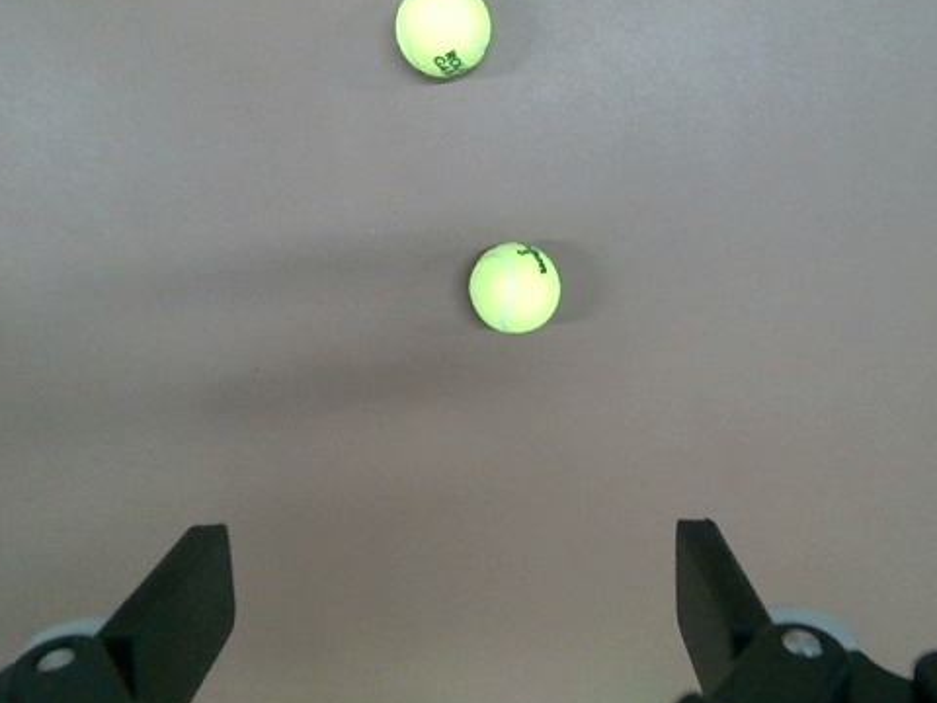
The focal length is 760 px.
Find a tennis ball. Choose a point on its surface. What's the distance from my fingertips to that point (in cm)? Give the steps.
Where the fingertips would meet: at (454, 536), depth ≈ 16.4 cm
Tennis ball: at (514, 282), depth ≈ 54.1 cm
Ahead = object depth - fingertip depth = 54.1 - 16.4 = 37.7 cm
Right of the fingertips ≈ 1.8 cm
Down from the fingertips ≈ -4.5 cm
Distance = sqrt(ahead^2 + right^2 + down^2) = sqrt(37.7^2 + 1.8^2 + (-4.5)^2) = 38.0 cm
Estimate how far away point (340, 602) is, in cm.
65.2
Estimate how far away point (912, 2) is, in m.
0.554
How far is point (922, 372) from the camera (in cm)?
60.2
